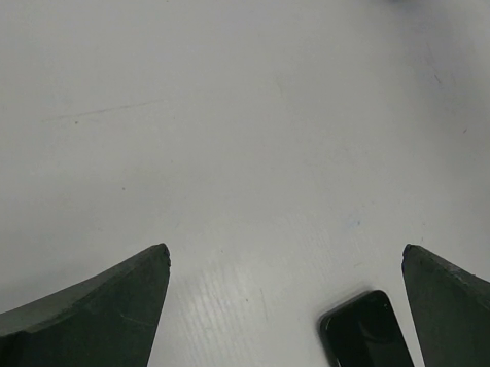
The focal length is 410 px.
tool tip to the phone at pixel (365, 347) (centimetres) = 20
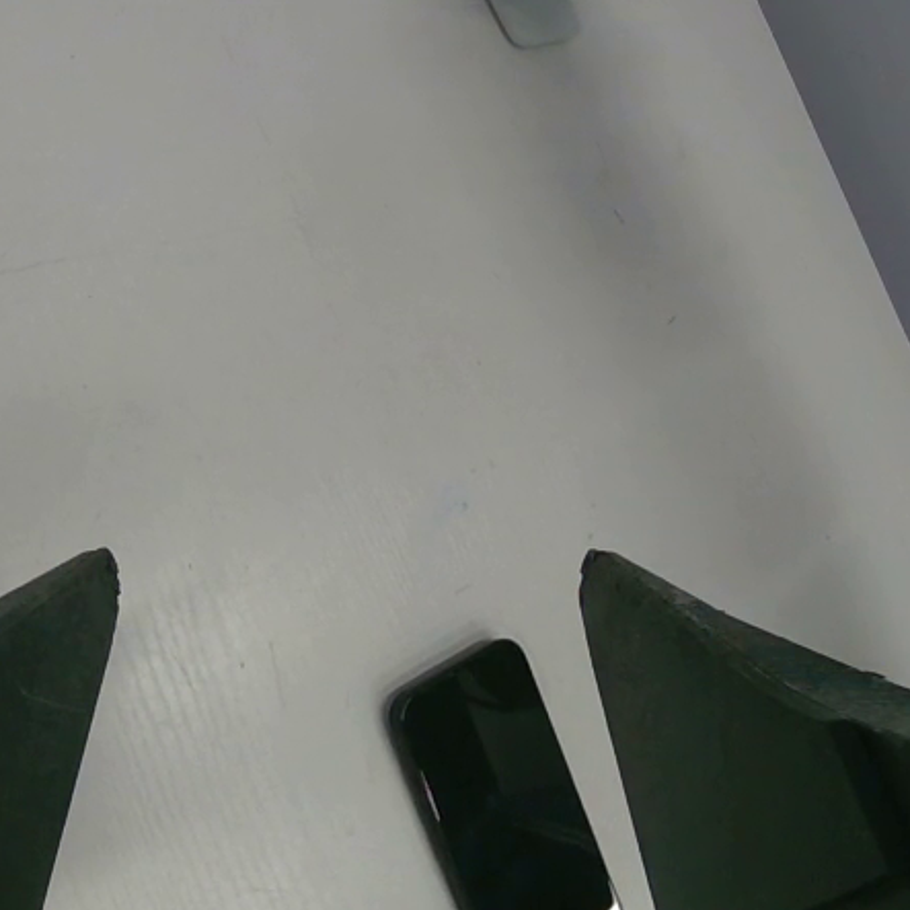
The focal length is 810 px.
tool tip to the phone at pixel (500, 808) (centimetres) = 21
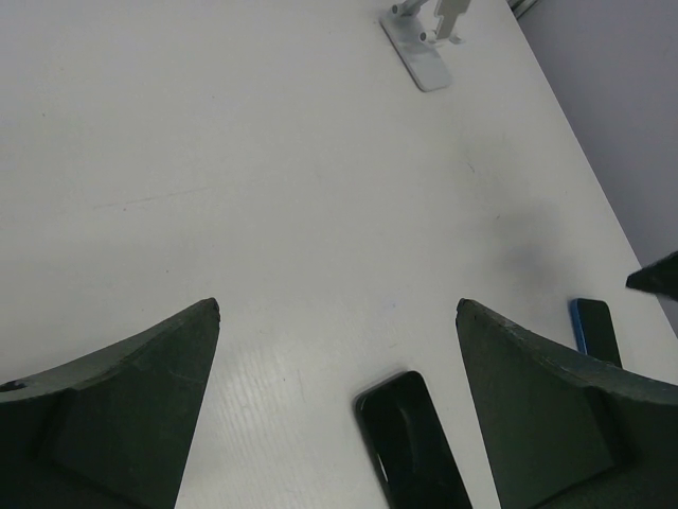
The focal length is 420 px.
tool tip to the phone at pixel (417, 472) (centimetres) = 25
